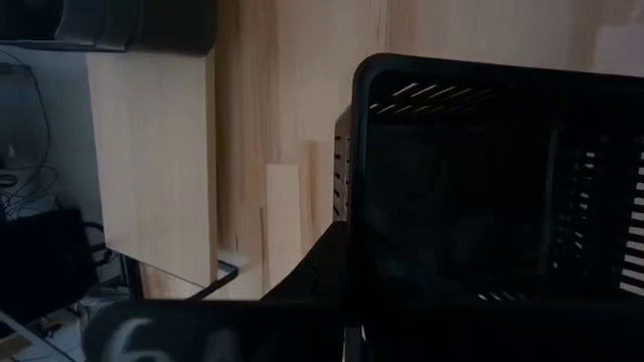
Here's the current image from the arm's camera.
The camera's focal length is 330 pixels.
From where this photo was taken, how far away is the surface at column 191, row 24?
10.9 inches or so.
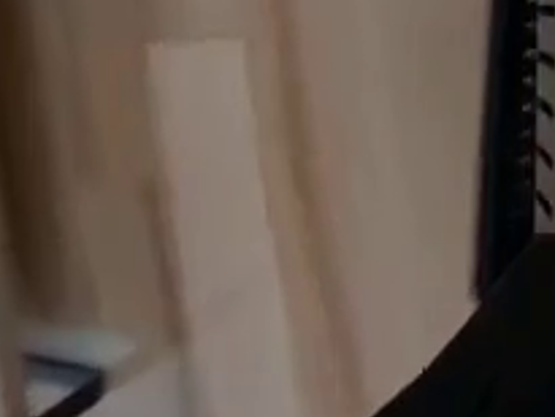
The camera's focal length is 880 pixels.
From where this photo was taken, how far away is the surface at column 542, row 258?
3.7 inches or so.
